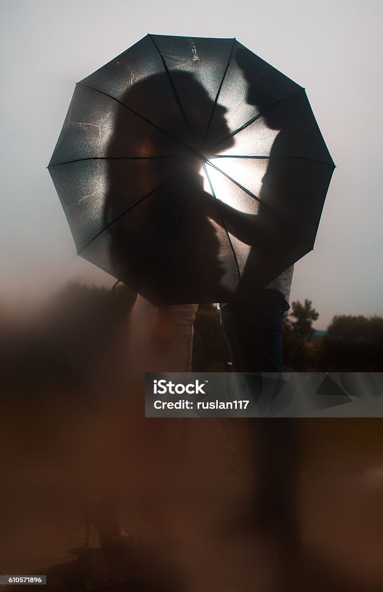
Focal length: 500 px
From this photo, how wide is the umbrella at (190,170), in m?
About 0.944 metres
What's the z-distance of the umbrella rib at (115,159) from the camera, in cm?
About 174.0 centimetres
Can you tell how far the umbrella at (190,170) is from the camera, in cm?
About 170.1 centimetres
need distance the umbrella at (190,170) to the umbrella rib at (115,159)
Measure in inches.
About 10.6 inches
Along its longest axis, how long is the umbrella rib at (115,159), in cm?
About 49.3 centimetres
